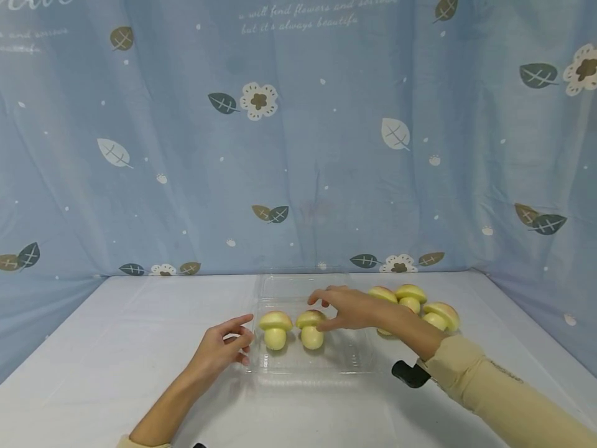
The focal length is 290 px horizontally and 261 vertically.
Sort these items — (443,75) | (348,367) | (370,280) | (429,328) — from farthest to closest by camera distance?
(370,280)
(443,75)
(348,367)
(429,328)

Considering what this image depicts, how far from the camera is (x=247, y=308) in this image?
0.606 m

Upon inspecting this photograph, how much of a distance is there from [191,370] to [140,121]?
547 mm

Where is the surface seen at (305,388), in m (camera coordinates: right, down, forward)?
(0.011, 0.299, 0.475)

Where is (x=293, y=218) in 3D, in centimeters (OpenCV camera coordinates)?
(-1.4, -1.4, 71.3)

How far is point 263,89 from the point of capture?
1.901ft

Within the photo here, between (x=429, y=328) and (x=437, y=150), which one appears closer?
(x=429, y=328)

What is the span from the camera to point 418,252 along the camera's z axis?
76.0 cm

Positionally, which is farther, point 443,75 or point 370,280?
point 370,280

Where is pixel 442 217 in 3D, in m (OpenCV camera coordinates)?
(0.342, -0.016, 0.726)

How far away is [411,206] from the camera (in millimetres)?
704

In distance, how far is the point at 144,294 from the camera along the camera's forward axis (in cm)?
67.0

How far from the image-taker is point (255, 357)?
0.522 meters

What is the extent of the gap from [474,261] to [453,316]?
271mm

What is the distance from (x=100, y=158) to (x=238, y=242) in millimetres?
380

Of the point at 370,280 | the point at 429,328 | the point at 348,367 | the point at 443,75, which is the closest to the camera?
the point at 429,328

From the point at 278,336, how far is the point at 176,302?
0.265m

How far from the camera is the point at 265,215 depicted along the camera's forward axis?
27.70 inches

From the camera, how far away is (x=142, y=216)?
67.8cm

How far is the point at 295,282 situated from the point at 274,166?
304 mm

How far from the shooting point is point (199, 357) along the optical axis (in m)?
0.414

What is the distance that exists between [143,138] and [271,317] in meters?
0.502

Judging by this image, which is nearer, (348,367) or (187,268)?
(348,367)
